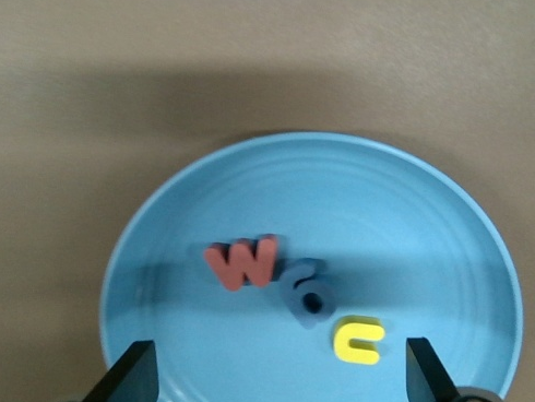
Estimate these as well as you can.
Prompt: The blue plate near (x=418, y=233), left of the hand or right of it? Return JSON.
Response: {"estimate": "right"}

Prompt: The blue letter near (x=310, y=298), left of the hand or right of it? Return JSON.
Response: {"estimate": "right"}

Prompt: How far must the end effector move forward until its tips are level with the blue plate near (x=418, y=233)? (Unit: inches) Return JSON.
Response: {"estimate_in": 1.7}

